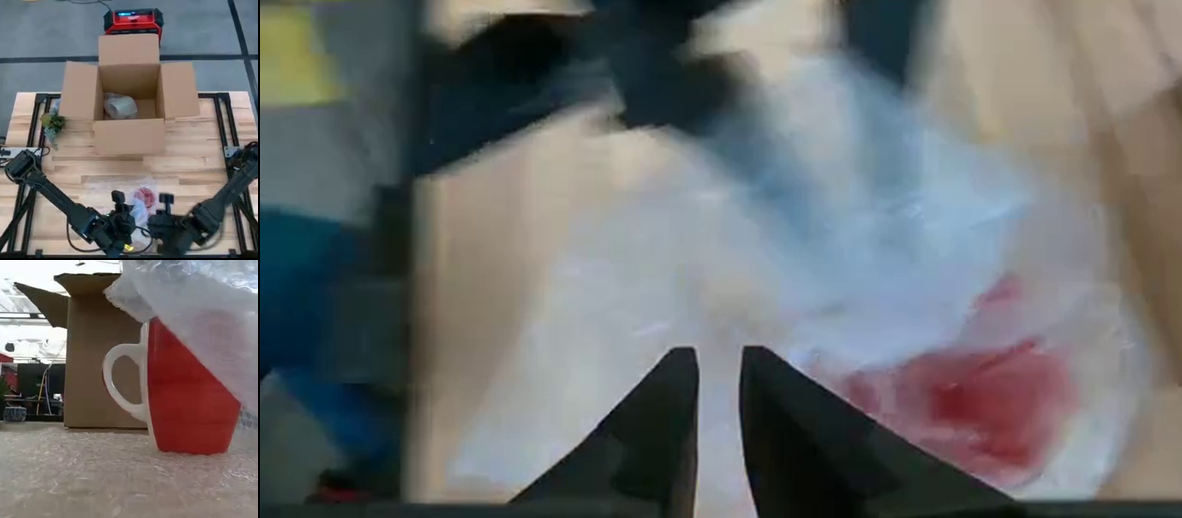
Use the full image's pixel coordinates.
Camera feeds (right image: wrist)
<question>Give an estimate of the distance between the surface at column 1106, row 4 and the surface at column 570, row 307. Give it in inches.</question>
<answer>about 16.1 in</answer>
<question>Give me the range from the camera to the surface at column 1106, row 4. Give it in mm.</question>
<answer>about 431 mm</answer>
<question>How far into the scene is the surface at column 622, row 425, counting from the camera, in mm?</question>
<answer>about 71 mm</answer>
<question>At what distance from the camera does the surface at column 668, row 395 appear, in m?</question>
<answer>about 0.081 m</answer>
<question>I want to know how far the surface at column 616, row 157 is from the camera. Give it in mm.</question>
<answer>about 329 mm</answer>
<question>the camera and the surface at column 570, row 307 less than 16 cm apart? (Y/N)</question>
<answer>N</answer>
